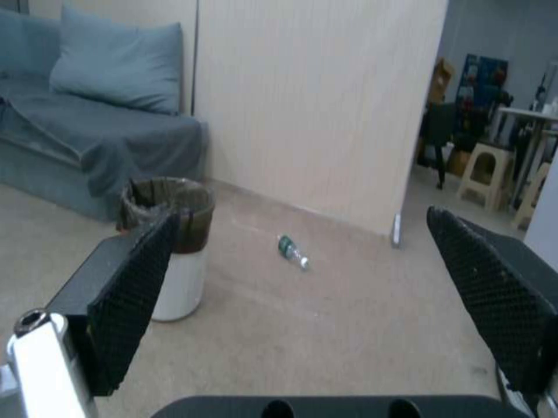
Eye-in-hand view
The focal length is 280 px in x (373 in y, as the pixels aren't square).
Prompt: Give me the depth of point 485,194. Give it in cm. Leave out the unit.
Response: 271.6

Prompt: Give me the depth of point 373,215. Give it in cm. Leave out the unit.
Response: 165.0

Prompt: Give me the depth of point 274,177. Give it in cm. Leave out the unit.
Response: 178.5

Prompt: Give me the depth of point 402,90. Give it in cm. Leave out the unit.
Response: 144.1

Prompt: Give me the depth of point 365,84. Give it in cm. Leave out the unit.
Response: 149.0

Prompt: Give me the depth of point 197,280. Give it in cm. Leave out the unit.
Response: 80.1

